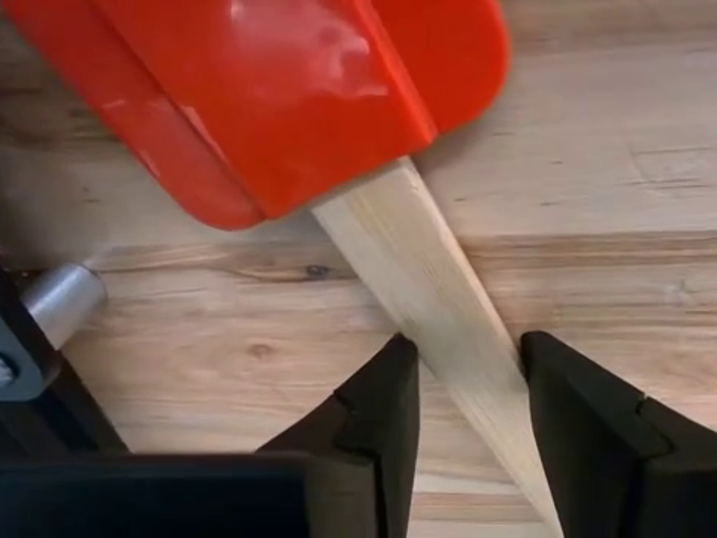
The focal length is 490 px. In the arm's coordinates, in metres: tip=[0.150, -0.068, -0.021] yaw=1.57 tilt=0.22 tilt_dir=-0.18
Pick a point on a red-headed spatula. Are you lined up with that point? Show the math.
Red-headed spatula: pixel (266, 90)
Going straight down, the gripper lands at: (470, 357)
Offset right in the image ≈ -0.031 m
Offset up in the image ≈ 0.061 m
Image right, in the arm's axes = (cos(yaw), sin(yaw)) = (cos(1.57), sin(1.57)) = (0.001, 1.000)
Image up, in the arm's axes = (-sin(yaw), cos(yaw)) = (-1.000, 0.001)
Move = offset right × image right + offset up × image up = -0.031 × (0.001, 1.000) + 0.061 × (-1.000, 0.001) = (-0.061, -0.031) m
New position = tip + move = (0.150, -0.068) + (-0.061, -0.031) = (0.089, -0.099) m
Length of the move = √((-0.061)² + (-0.031)²) = 0.068 m
Lined up (within 0.02 m)? 0.068 ≥ 0.02, so no
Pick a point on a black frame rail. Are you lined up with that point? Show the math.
Black frame rail: pixel (5, 344)
Going straight down, the gripper lands at: (470, 357)
Offset right in the image ≈ -0.082 m
Offset up in the image ≈ 0.021 m
Image right, in the arm's axes = (cos(yaw), sin(yaw)) = (cos(1.57), sin(1.57)) = (0.001, 1.000)
Image up, in the arm's axes = (-sin(yaw), cos(yaw)) = (-1.000, 0.001)
Move = offset right × image right + offset up × image up = -0.082 × (0.001, 1.000) + 0.021 × (-1.000, 0.001) = (-0.021, -0.082) m
New position = tip + move = (0.150, -0.068) + (-0.021, -0.082) = (0.129, -0.150) m
Length of the move = √((-0.021)² + (-0.082)²) = 0.085 m
Lined up (within 0.02 m)? 0.085 ≥ 0.02, so no
